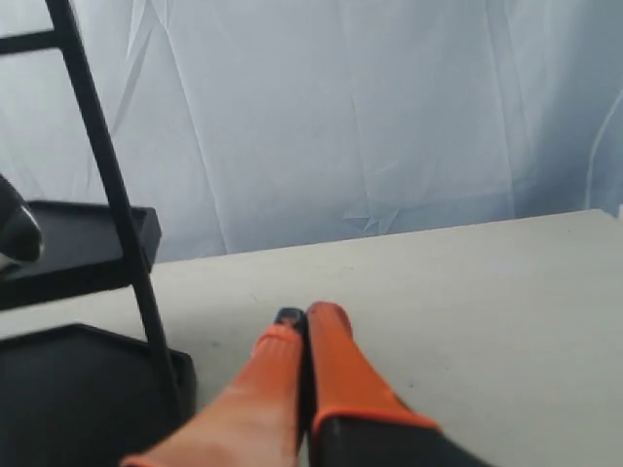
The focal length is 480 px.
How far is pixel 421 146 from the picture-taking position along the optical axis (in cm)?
68.5

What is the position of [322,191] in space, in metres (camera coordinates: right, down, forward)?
(0.019, -0.034, 0.719)

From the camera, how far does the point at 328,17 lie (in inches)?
24.62

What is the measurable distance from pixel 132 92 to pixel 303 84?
240 millimetres

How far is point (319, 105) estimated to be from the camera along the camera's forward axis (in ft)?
2.20

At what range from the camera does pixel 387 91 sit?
658mm

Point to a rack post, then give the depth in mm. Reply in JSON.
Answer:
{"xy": [115, 186], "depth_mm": 289}

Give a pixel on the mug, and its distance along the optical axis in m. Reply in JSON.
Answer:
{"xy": [18, 234], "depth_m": 0.284}

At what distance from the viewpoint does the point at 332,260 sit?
0.66m

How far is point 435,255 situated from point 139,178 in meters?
0.45

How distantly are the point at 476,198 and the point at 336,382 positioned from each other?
0.68 meters

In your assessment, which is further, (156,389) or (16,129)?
(16,129)

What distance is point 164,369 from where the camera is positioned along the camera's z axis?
1.131ft

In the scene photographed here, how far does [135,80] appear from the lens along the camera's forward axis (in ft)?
2.20

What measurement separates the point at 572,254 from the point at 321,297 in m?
0.30

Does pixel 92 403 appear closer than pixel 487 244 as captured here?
Yes

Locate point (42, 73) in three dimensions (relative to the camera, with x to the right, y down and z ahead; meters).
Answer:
(-0.375, -0.197, 0.679)

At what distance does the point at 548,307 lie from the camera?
487 millimetres
